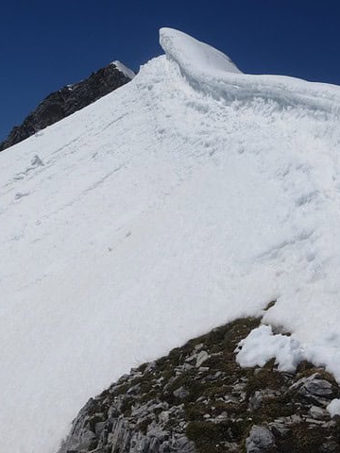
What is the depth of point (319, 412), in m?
7.90
